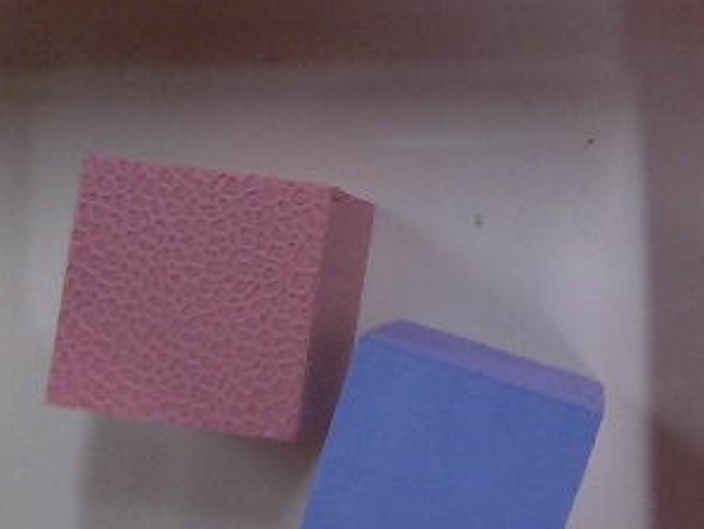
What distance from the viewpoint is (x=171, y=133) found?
0.34m

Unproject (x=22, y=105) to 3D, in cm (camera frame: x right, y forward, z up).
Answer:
(-9.9, 34.5, 4.9)

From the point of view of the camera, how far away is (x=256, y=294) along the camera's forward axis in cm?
26.4

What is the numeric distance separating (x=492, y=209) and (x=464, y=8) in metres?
0.06

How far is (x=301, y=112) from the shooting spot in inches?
12.85

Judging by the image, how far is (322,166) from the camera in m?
0.33

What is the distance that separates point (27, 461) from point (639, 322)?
0.19 m

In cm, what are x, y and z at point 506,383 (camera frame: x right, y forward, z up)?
(3.6, 25.3, -2.8)

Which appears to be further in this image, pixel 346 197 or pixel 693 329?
pixel 693 329

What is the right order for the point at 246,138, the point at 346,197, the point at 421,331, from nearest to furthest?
1. the point at 346,197
2. the point at 421,331
3. the point at 246,138

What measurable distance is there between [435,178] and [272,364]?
8.5 cm

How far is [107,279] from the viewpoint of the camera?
0.890ft

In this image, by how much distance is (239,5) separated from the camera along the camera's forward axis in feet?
1.08

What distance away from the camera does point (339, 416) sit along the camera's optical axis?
26.2 centimetres

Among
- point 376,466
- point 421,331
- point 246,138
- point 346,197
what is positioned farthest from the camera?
point 246,138

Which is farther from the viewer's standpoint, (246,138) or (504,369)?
(246,138)

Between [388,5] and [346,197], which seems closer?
[346,197]

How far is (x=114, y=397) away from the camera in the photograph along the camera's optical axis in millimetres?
270

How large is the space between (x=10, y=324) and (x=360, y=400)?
13.4cm

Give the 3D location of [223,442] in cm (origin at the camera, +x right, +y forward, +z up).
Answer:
(-3.7, 33.1, -5.2)

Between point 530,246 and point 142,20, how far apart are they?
13.6cm

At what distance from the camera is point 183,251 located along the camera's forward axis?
0.878ft

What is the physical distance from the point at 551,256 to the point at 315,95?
3.33 inches
